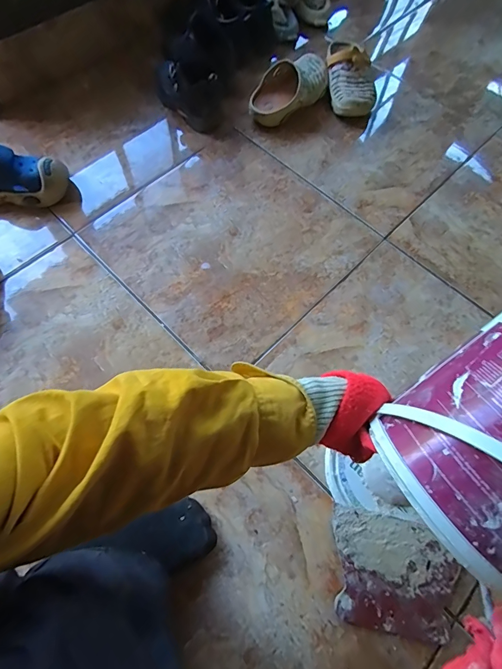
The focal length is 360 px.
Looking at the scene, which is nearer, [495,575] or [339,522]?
[495,575]

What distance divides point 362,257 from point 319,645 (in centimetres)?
56.2

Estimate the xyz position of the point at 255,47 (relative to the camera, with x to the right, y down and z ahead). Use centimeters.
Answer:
(1.0, -65.6, 81.4)

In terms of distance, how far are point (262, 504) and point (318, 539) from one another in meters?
0.083

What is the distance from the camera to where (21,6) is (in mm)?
667

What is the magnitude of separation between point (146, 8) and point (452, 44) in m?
0.744

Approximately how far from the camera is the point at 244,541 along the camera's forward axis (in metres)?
0.460

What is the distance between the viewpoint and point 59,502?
0.715 ft

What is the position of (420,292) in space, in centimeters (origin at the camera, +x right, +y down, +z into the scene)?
(29.1, -7.3, 61.4)

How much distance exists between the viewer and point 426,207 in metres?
0.688

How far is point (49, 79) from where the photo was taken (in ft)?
2.587

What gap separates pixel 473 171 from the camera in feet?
2.384

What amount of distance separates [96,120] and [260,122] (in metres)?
0.351

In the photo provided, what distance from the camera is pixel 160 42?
34.63 inches

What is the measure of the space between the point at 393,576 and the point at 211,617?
22.8cm

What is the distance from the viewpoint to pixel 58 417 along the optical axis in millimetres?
249

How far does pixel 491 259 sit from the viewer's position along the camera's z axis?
64.6 centimetres

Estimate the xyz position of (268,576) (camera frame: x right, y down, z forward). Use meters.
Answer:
(0.022, 0.303, 0.445)

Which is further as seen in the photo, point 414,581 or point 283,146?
point 283,146

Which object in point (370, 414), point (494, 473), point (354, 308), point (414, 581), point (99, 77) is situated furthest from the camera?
point (99, 77)

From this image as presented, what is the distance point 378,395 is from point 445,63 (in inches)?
36.97

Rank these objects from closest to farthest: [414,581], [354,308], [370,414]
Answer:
[370,414] → [414,581] → [354,308]

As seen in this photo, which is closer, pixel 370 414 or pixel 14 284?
pixel 370 414
